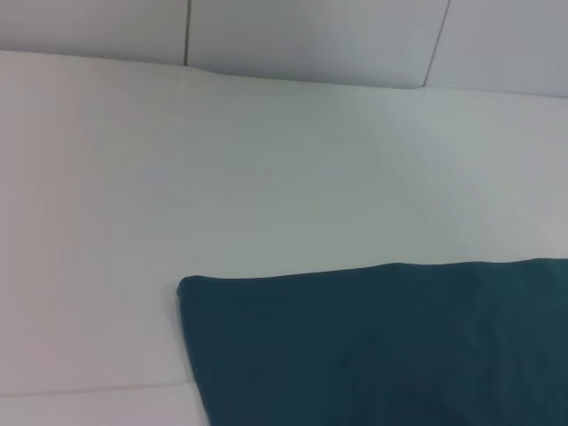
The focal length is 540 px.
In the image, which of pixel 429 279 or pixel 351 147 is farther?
pixel 351 147

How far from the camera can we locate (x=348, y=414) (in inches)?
12.21

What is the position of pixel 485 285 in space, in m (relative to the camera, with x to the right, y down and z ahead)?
(0.167, 0.056, 0.440)

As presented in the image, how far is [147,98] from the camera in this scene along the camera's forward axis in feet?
2.229

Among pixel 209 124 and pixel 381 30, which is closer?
pixel 209 124

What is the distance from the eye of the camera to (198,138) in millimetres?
598

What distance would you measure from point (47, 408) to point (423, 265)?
299mm

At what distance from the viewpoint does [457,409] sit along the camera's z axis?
12.81 inches

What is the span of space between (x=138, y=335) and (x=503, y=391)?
23.1 cm

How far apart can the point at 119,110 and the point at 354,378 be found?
17.19 inches

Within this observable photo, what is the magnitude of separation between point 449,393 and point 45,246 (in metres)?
0.295

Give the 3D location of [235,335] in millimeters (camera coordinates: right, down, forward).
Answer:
(-27, 77, 349)

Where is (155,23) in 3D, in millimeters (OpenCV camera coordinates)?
(-169, -267, 753)

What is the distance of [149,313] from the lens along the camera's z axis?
1.165 ft

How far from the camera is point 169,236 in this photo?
1.416ft

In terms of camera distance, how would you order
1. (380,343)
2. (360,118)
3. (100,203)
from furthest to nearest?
(360,118) > (100,203) > (380,343)

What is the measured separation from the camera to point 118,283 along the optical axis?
14.80 inches

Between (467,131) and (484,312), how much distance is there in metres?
0.407

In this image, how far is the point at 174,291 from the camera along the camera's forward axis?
0.377 metres

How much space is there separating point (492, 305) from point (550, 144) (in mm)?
440

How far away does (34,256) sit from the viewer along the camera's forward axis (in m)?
0.388

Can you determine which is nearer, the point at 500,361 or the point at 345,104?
the point at 500,361

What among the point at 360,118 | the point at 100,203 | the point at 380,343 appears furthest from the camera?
the point at 360,118
